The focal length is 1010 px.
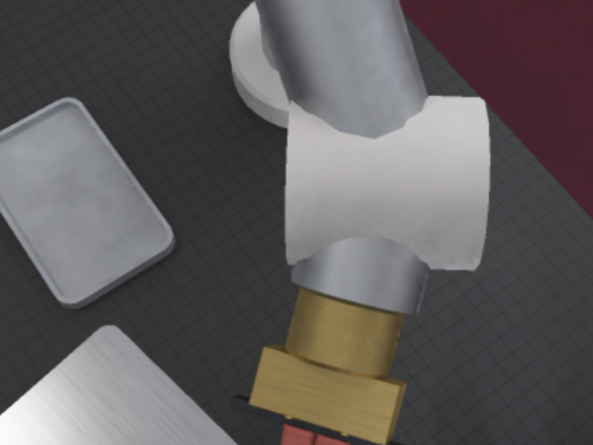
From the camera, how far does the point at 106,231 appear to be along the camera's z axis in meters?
0.805

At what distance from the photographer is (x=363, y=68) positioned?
1.755ft

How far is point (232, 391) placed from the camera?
748 millimetres

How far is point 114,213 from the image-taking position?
81.1 centimetres

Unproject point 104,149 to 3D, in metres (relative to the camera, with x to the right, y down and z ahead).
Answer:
(-0.156, -0.060, 0.837)

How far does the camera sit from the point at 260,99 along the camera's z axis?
32.35 inches

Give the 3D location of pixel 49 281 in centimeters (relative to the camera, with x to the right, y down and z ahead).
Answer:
(-18.6, 4.5, 77.8)

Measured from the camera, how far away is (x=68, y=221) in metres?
0.809

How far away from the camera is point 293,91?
0.556m

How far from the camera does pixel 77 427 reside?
739mm

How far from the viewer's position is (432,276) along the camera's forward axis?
78.3cm

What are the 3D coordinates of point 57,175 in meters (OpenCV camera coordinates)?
(-0.192, -0.038, 0.828)

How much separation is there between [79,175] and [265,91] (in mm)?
165
